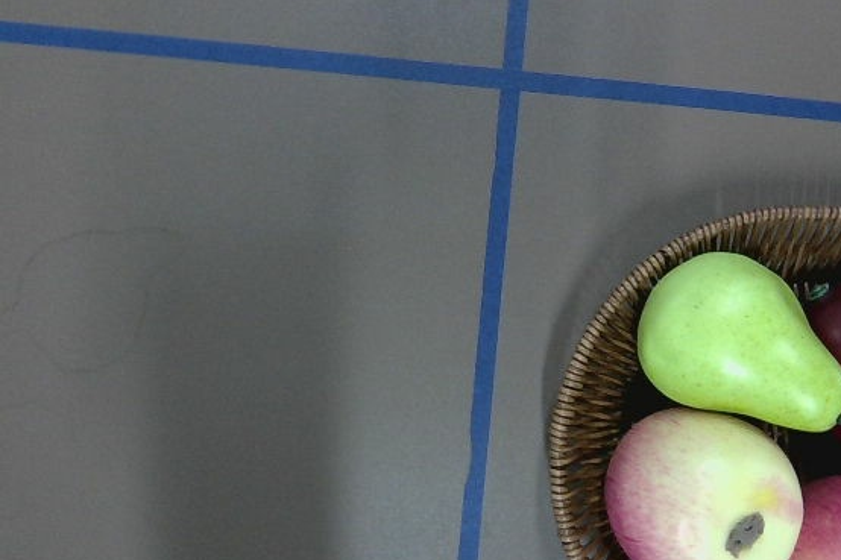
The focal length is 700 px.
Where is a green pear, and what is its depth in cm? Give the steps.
Pixel: (726, 340)
Endpoints: (642, 314), (832, 355)
Apparent size = √((832 − 642)² + (355 − 314)²) = 194 px
Actual size ≈ 8.0 cm
Distance from the camera = focal length × actual size / apparent size = 700 × 8.0 / 194 = 28.9 cm
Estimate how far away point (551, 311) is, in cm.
35.9
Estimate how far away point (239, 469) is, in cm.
35.0
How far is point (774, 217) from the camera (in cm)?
32.1
